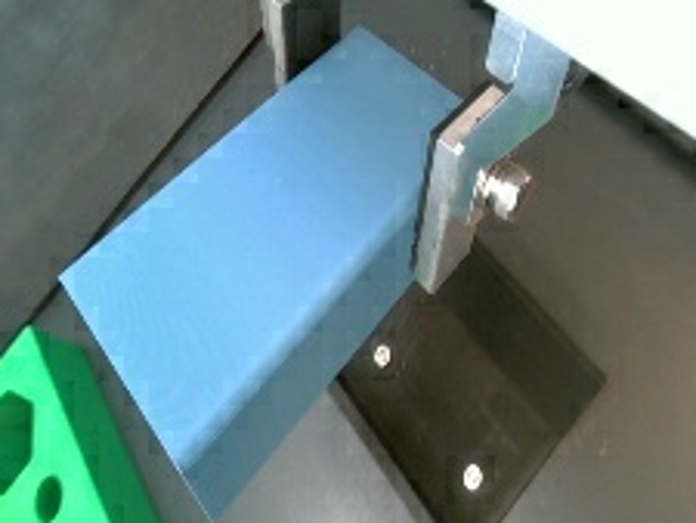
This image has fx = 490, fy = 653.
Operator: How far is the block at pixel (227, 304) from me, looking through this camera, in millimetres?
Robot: About 115 millimetres.
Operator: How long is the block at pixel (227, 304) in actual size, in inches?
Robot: Around 4.3 inches long.
